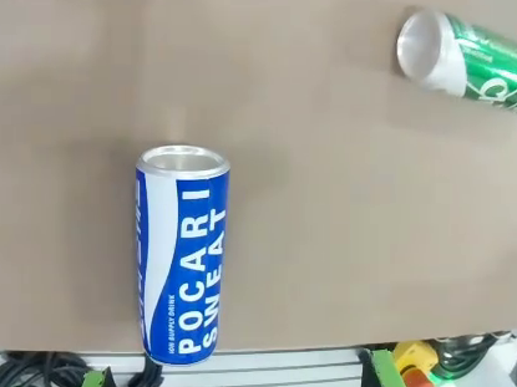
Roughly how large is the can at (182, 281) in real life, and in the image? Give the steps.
Real span ≈ 13.7 cm
Opposite edges: (182, 144), (182, 363)
Apparent span = 363 - 144 = 219 px
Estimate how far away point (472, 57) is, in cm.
21.9
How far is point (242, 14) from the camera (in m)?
0.234
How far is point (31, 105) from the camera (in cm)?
23.5
